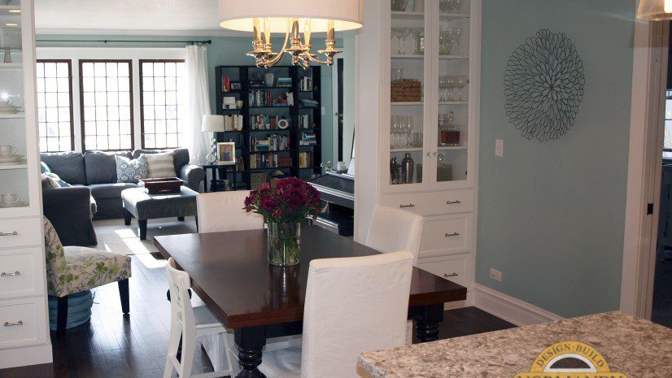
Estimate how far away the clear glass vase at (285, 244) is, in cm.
283.8
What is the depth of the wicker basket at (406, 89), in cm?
433.2
